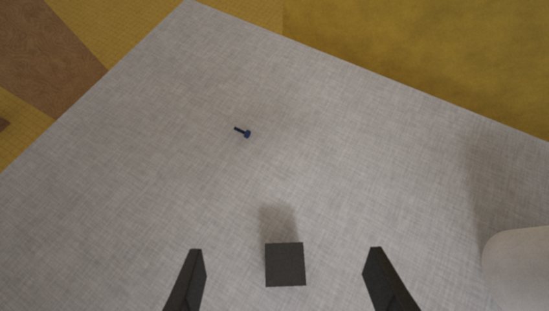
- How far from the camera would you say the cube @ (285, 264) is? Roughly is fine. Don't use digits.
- nineteen centimetres
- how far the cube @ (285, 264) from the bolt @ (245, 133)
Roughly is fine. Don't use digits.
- fourteen centimetres
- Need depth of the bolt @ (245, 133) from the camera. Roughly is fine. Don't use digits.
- twenty-seven centimetres
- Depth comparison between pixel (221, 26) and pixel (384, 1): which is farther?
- pixel (384, 1)
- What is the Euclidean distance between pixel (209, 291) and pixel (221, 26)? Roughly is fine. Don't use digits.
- thirty-four centimetres
